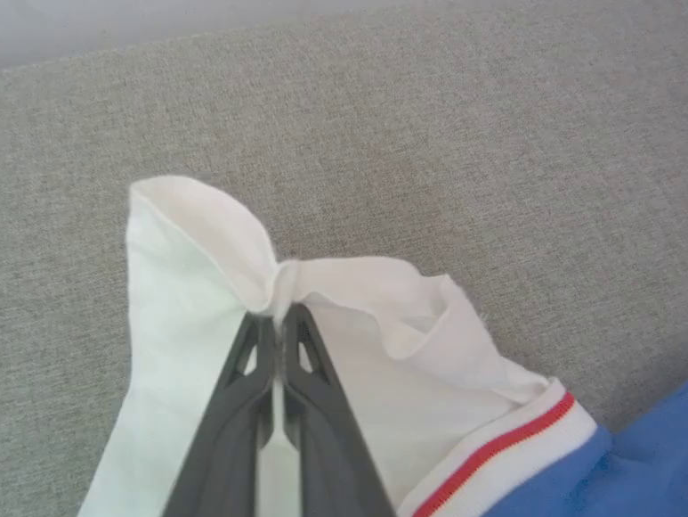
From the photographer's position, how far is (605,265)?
0.191 metres

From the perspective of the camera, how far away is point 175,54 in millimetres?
199

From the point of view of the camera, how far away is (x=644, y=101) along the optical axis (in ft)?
0.752

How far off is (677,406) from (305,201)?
0.152 metres

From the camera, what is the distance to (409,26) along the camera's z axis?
0.745ft

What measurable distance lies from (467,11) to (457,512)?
0.768 feet

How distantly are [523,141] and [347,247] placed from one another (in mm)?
99

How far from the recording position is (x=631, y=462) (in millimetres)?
159

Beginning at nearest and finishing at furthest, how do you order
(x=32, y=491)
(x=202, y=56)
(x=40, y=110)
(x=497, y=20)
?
(x=32, y=491), (x=40, y=110), (x=202, y=56), (x=497, y=20)

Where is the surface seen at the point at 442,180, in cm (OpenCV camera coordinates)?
(4.1, -3.3, 19.3)

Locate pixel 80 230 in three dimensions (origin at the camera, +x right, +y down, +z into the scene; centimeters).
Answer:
(-10.3, -1.1, 16.0)

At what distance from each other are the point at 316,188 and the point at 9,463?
0.146m

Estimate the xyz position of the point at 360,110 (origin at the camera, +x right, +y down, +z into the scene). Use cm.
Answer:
(0.7, -6.7, 20.0)

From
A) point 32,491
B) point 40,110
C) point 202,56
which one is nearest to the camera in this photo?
point 32,491

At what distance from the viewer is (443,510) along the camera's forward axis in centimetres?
14.5

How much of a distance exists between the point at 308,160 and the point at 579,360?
0.131m

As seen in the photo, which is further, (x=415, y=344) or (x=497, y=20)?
(x=497, y=20)

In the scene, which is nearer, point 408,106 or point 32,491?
point 32,491

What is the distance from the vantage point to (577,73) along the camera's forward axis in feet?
0.755

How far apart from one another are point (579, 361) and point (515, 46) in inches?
6.19

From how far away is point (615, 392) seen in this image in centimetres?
17.3

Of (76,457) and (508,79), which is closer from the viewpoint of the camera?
(76,457)

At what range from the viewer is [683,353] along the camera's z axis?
0.184 meters
